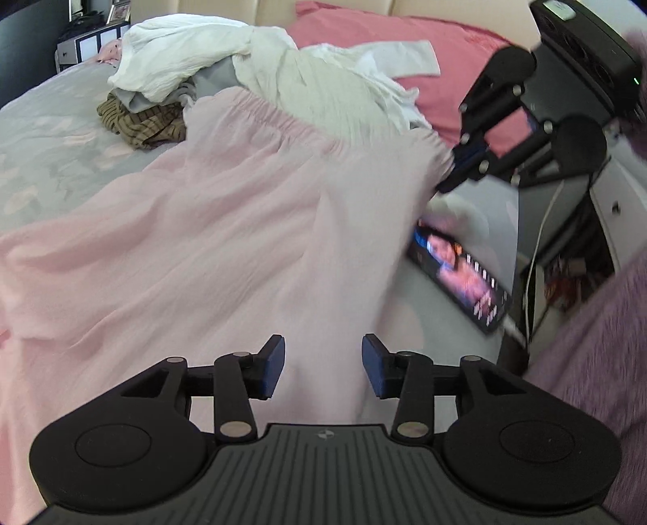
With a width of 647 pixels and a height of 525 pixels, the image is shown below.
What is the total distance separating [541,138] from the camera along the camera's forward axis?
0.158m

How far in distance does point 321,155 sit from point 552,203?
953mm

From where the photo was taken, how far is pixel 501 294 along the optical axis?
0.293 m

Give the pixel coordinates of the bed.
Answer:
(52, 133)

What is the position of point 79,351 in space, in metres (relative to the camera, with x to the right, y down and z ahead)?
(-0.195, 0.065, 0.173)

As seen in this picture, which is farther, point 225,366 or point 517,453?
point 225,366

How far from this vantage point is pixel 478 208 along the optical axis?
0.399 m

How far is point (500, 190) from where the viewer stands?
0.452 metres

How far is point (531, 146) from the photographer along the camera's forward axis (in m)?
0.163

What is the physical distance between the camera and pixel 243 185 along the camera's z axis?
0.875 feet

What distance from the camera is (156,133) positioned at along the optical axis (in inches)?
13.92

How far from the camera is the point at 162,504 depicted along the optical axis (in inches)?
1.35

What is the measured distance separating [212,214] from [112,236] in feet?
0.309

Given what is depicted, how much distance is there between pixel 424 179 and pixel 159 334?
23.5 cm

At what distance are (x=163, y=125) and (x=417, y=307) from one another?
0.417 meters

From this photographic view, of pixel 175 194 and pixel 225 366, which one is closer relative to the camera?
pixel 225 366

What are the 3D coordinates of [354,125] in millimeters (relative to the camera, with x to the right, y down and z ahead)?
(31, -156, 301)

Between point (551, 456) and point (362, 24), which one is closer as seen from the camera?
point (551, 456)
